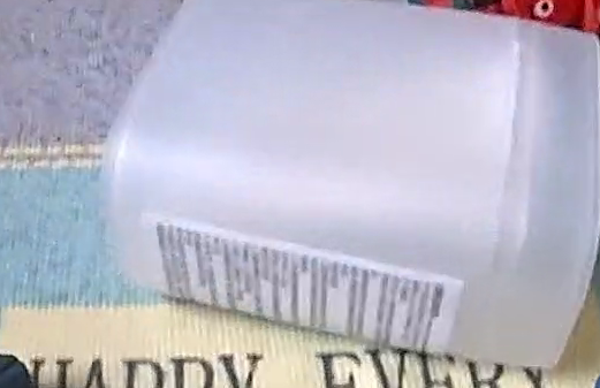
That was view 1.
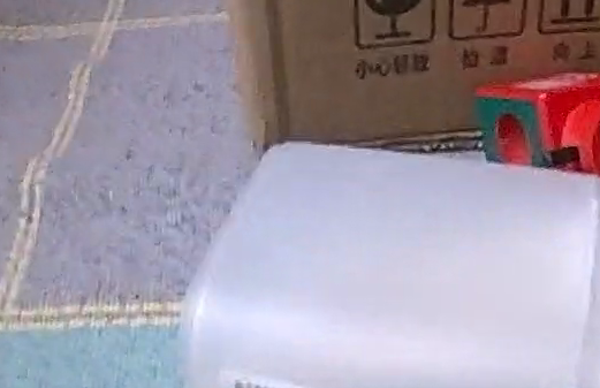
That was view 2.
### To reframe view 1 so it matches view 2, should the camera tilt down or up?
up

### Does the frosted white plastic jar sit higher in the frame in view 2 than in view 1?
no

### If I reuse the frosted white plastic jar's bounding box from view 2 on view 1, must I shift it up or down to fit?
up

